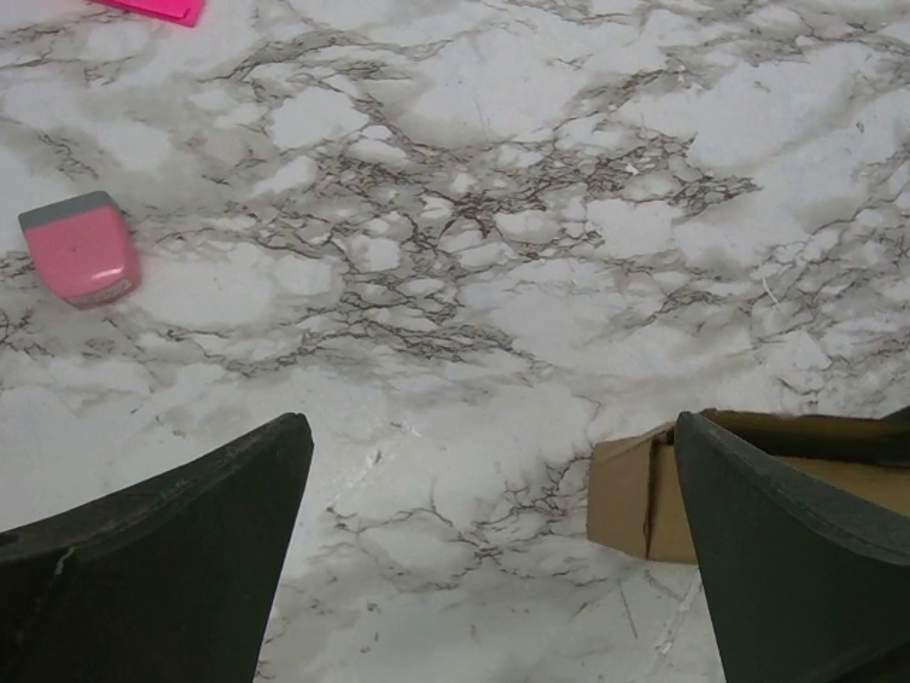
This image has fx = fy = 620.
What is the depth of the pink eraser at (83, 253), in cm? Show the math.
Physical size ≈ 5.6 cm
Edge pixels: (66, 201), (100, 304)
Size in the image = √((100 − 66)² + (304 − 201)²) = 108 px
Distance from the camera = focal length × physical size / size in the image = 620 × 5.6 / 108 = 32.1 cm
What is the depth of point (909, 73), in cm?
46.7
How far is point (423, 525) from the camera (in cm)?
32.5
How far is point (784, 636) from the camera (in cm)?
9.0
